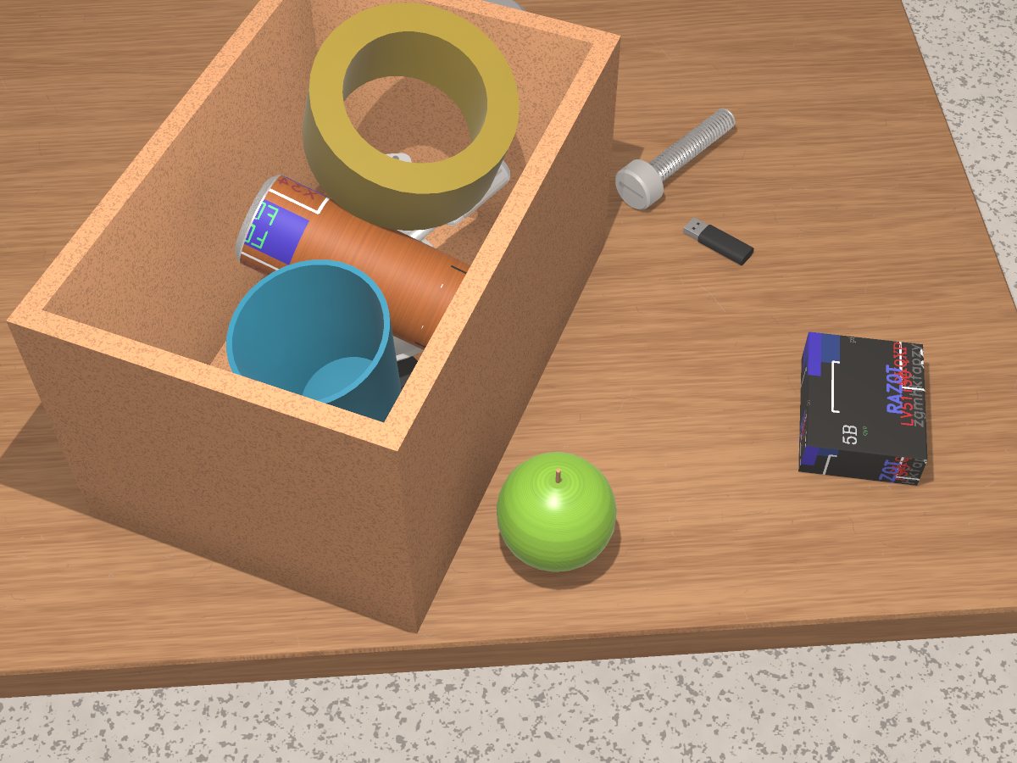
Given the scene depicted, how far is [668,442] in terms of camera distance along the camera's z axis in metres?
0.83

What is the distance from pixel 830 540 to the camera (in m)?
0.79

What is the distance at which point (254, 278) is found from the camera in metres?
0.89

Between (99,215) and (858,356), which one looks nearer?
(99,215)

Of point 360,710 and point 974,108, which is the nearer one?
point 360,710

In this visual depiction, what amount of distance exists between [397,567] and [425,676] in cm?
91.5

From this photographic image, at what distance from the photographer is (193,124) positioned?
75.5 cm

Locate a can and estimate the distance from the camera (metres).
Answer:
(347, 238), 0.757 metres

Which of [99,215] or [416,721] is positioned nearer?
[99,215]

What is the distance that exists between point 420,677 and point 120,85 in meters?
0.81

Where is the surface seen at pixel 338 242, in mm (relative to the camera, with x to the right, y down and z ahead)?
(-90, -74, 755)

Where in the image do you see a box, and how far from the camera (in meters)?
(863, 409), 0.813 meters

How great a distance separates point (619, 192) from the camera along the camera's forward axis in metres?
0.94

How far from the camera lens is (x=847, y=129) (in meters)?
0.99

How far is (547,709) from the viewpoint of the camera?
156.7cm

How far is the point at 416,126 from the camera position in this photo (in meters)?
0.89

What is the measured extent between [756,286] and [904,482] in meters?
0.17

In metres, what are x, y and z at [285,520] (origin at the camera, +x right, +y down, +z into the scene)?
(-0.112, 0.070, 0.715)

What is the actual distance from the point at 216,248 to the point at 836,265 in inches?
15.33
